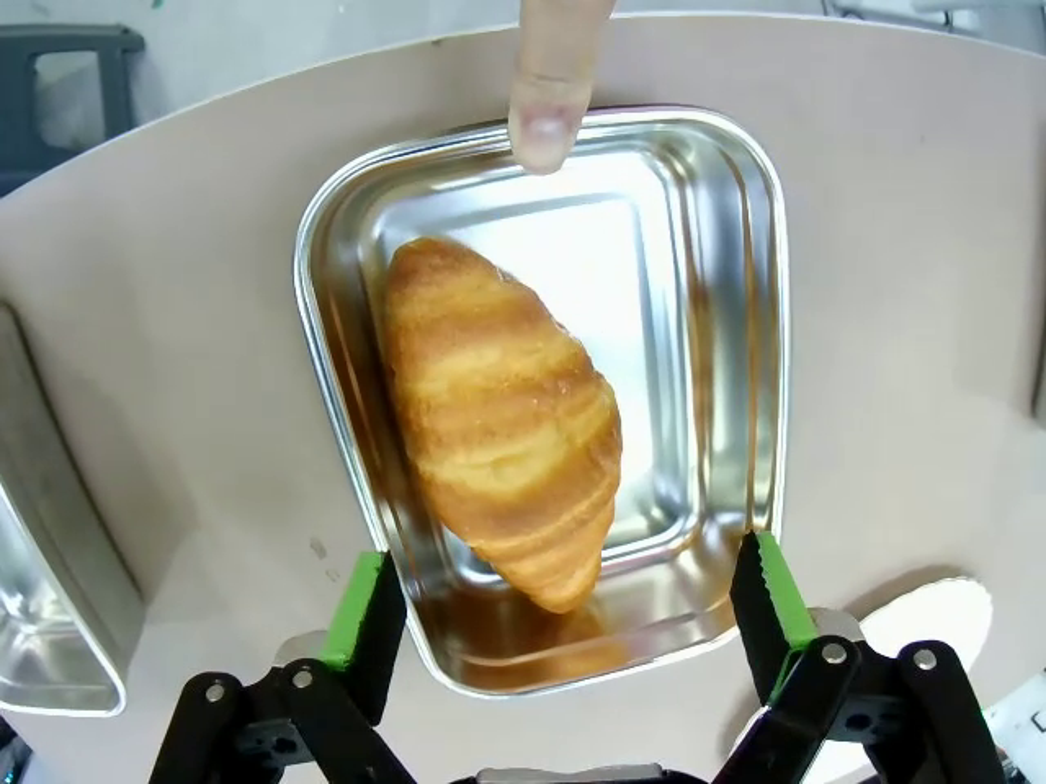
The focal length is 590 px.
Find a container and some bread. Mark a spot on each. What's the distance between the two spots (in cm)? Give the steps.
Container: pixel (744, 294), depth ≈ 16.7 cm
Bread: pixel (499, 417), depth ≈ 16.7 cm
Offset in the image plane ≈ 8.1 cm
Depth offset = 16.7 - 16.7 = 0.0 cm
Total distance = √(offset in the image plane² + depth offset²) = √(8.1² + 0.0²) = 8.1 cm
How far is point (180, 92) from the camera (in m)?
0.776
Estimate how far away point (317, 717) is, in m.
0.083
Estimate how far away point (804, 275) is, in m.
0.211
